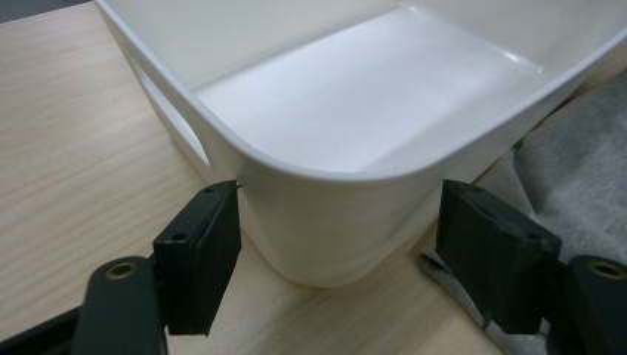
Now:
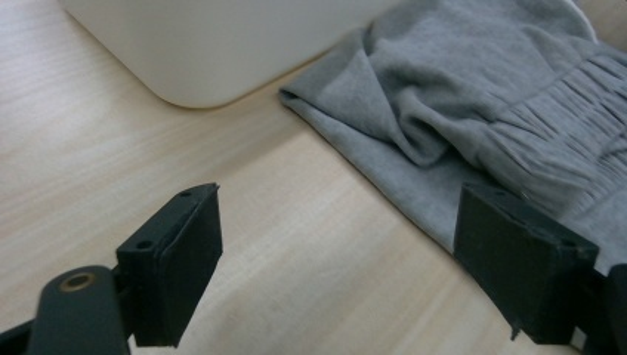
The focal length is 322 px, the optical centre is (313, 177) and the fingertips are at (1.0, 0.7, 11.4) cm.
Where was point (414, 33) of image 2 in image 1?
[587, 170]
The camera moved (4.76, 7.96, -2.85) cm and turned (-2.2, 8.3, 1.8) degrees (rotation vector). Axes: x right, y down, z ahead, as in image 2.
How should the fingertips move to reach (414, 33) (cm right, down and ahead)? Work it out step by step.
Match in image 1: (587, 170)
Lens distortion: small
Without the rotation = (587, 170) rotated by (2.2, -8.3, -1.8) degrees = (515, 152)
Shift in y = 152 - 33 = 119 px
Pixels from centre = 152 - 177 = -25 px
Depth = (focal length × move down - pixels from centre × move ahead) / shift = (322 × 7.96 - (-25) × (-2.85)) / 119 = (2563.12 - 71.25) / 119 = 2491.87 / 119 = 20.9 cm
Right of the camera ≈ 6.6 cm
Down from the camera ≈ -9.5 cm
Offset = (right, down, depth) - fingertips = (6.6, -9.5, 20.9) - (1.0, 0.7, 11.4) = (5.6, -10.2, 9.5) cm
Would closing now pinch that exact spot? no
